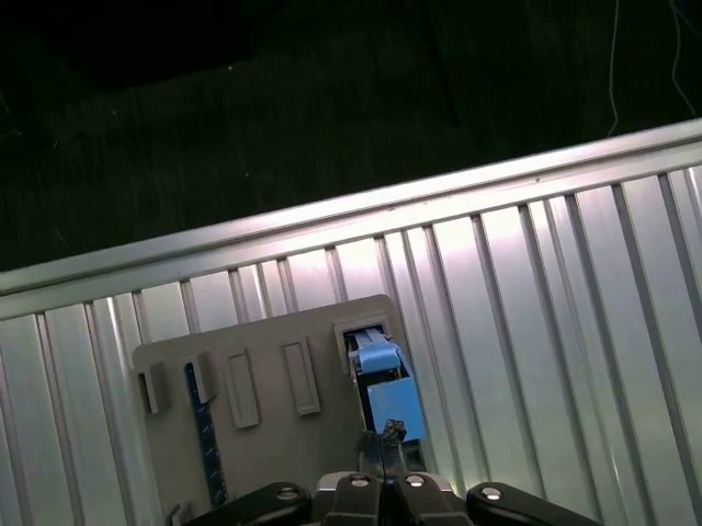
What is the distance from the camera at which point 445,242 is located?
0.347 metres

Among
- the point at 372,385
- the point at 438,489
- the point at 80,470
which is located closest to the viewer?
the point at 438,489

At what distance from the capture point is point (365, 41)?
1.181 metres

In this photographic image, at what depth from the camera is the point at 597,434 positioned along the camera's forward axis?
1.118ft

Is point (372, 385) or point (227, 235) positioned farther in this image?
point (227, 235)

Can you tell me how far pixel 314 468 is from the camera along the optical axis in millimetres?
333

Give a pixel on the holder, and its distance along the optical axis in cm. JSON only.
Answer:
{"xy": [264, 439], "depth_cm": 33.3}

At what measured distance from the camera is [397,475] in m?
0.124

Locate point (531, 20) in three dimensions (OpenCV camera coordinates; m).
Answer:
(0.504, -0.694, 1.202)

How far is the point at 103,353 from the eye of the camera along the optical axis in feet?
1.117

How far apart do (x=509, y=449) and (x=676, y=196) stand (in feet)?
0.806

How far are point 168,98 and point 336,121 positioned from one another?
1.516 feet

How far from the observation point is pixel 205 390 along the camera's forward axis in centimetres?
31.3

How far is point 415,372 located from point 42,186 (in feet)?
4.093

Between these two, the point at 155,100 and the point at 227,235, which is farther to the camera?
the point at 155,100

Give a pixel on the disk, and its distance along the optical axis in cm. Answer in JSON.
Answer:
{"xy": [381, 384], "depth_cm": 18.8}

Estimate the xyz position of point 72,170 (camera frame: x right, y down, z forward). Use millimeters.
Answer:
(-756, -265, 1165)

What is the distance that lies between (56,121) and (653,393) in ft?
4.676

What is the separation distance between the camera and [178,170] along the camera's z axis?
116.5 cm
